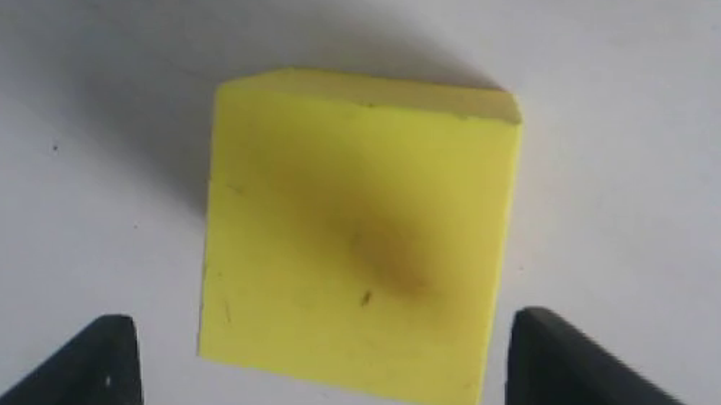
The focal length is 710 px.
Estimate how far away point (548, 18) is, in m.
0.184
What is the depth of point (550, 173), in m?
0.191
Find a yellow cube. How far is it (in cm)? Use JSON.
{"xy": [361, 190], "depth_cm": 13.9}
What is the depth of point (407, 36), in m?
0.193
